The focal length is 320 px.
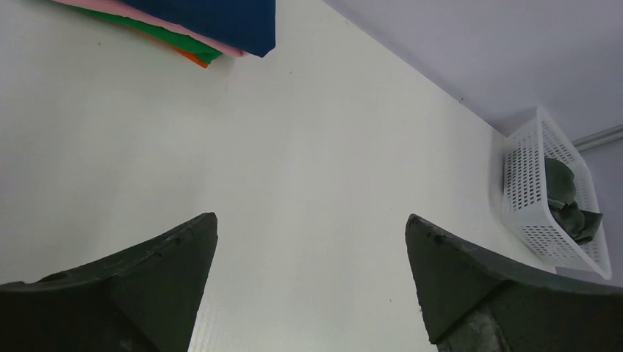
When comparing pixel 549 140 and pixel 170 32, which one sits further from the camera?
pixel 549 140

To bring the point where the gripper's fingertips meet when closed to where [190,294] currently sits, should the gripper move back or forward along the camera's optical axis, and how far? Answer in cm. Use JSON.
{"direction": "back", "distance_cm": 3.2}

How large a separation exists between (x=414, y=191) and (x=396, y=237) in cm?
10.7

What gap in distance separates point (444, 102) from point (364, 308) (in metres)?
0.51

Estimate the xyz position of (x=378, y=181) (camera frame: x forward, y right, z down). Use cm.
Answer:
(50.3, 10.4, 0.3)

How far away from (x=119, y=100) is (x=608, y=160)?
1.07 metres

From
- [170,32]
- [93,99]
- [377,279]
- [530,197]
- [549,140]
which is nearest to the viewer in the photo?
[93,99]

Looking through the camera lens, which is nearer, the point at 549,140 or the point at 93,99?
the point at 93,99

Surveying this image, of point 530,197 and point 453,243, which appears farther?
point 530,197

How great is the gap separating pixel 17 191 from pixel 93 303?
27.0 cm

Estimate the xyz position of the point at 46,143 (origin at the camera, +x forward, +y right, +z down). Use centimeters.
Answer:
(27.6, -23.5, -3.2)

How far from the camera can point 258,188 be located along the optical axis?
1.242ft

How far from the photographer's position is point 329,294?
385mm

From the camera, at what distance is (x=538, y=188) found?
2.023 feet

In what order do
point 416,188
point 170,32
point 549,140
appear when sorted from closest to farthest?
point 170,32 < point 416,188 < point 549,140

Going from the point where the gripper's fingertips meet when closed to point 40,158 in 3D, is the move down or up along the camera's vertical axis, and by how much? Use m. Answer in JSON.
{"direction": "up", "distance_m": 0.037}

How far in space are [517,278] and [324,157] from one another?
38.6cm

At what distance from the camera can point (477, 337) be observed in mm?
83

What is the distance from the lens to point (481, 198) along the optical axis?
0.67 metres

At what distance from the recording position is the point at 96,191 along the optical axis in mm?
285

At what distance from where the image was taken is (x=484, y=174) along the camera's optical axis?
2.322 ft

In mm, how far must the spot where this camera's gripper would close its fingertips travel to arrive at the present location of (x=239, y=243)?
215

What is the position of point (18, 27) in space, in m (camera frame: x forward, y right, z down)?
(0.294, -0.276, -0.143)

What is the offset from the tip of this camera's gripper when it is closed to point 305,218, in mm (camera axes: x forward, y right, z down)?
(253, -7, 31)

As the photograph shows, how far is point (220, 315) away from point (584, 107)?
90.4 cm

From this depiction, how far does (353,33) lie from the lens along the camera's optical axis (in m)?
0.60

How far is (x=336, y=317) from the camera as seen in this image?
1.244 ft
